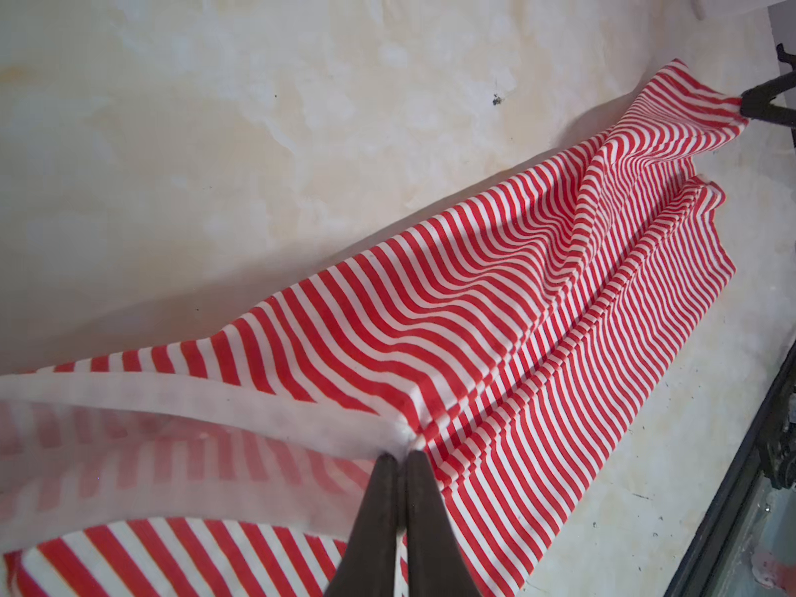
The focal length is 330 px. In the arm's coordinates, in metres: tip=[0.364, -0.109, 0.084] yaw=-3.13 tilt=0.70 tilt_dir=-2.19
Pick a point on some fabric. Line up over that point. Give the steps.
Fabric: pixel (498, 332)
Where the gripper would land: (328, 416)
Gap right in the image ≈ 0.083 m
Gap up in the image ≈ 0.036 m
Image right, in the arm's axes = (cos(yaw), sin(yaw)) = (cos(-3.13), sin(-3.13)) = (-1.000, -0.012)
Image up, in the arm's axes = (-sin(yaw), cos(yaw)) = (0.012, -1.000)
Move = gap right · image right + gap up · image up = 0.083 · (-1.000, -0.012) + 0.036 · (0.012, -1.000) = (-0.083, -0.037) m
New position = tip + move = (0.364, -0.109) + (-0.083, -0.037) = (0.281, -0.146) m
Distance to move = √((-0.083)² + (-0.037)²) = 0.091 m
Lined up before moving (within 0.02 m)? 0.091 ≥ 0.02, so no
